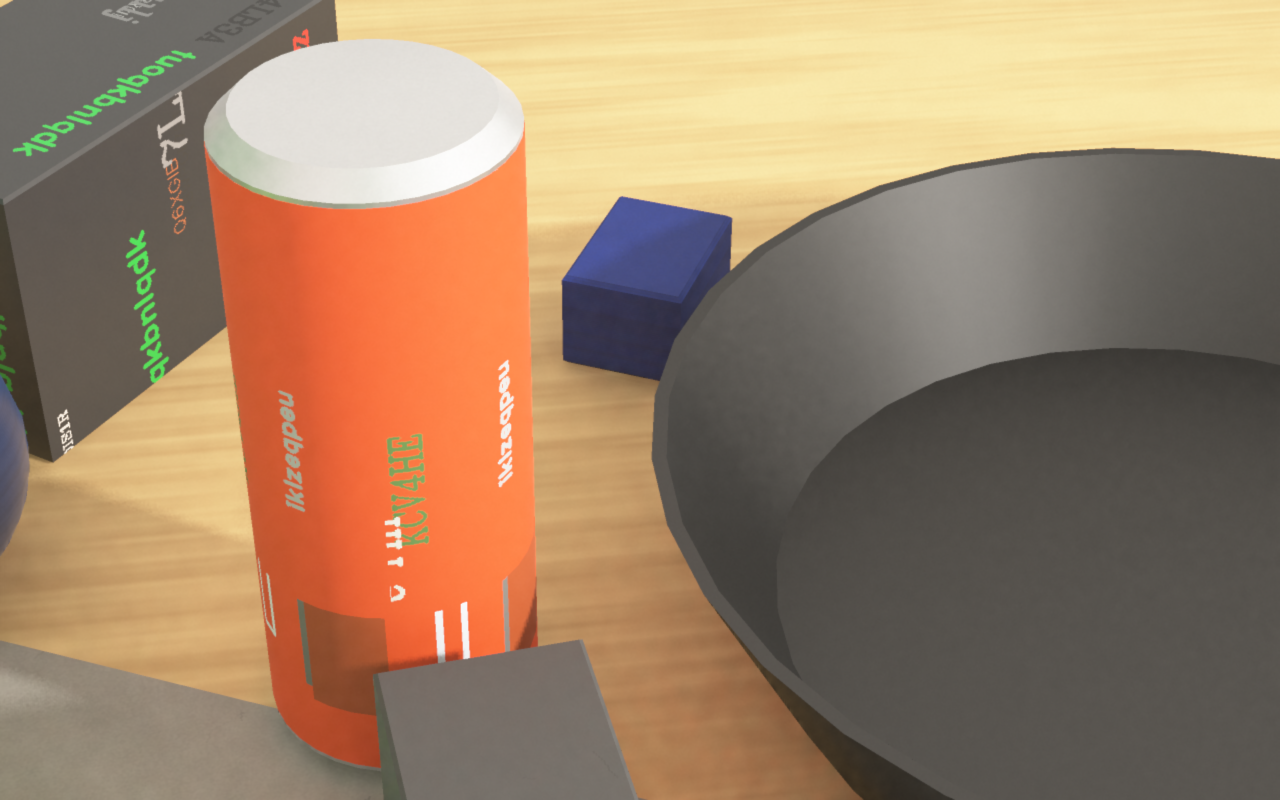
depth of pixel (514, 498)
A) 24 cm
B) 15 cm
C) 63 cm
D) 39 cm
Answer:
D) 39 cm
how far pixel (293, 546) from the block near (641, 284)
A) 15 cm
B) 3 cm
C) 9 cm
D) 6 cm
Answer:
A) 15 cm
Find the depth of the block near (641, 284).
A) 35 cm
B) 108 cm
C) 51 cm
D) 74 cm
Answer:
C) 51 cm
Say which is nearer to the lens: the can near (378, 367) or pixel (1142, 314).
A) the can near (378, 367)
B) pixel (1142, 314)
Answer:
A) the can near (378, 367)
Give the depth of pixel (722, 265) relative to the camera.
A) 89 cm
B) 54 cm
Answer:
B) 54 cm
